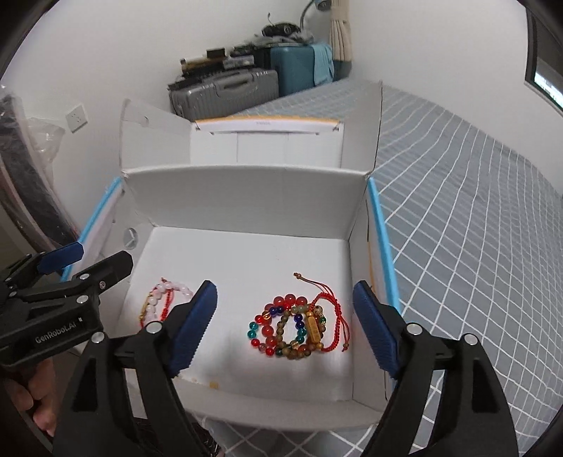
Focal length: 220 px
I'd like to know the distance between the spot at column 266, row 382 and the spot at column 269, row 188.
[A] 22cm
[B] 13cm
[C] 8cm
[A] 22cm
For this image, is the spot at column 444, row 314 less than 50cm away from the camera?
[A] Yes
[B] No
[A] Yes
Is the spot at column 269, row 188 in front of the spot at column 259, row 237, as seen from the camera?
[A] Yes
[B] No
[A] Yes
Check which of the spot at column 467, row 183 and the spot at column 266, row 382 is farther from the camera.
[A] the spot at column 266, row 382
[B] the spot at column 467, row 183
[B] the spot at column 467, row 183
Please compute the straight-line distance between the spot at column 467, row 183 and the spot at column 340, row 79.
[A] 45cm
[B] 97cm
[B] 97cm
